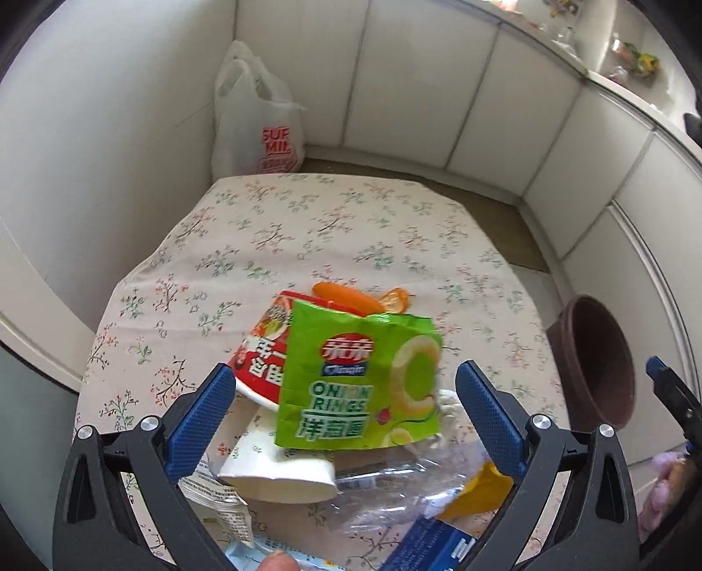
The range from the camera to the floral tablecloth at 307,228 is thirty-six centimetres.
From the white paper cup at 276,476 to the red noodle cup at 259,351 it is nine centimetres.
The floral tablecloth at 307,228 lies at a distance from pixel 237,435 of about twenty-seven centimetres.
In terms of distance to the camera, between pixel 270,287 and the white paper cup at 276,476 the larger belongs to pixel 270,287.
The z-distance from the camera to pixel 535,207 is eighty-nine centimetres.
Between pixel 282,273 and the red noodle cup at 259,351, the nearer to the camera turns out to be the red noodle cup at 259,351.
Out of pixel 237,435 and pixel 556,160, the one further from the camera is pixel 556,160.
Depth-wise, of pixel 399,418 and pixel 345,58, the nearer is pixel 399,418.
